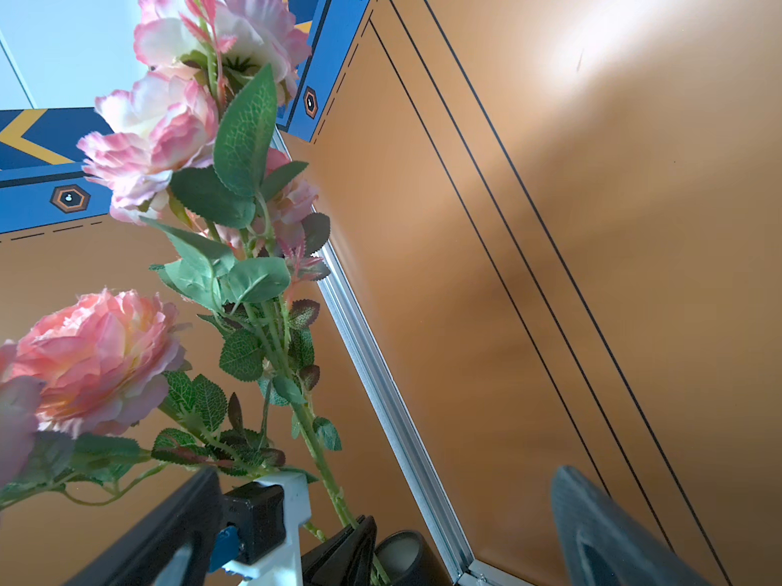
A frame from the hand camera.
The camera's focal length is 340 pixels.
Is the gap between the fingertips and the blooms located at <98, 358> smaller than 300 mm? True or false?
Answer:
True.
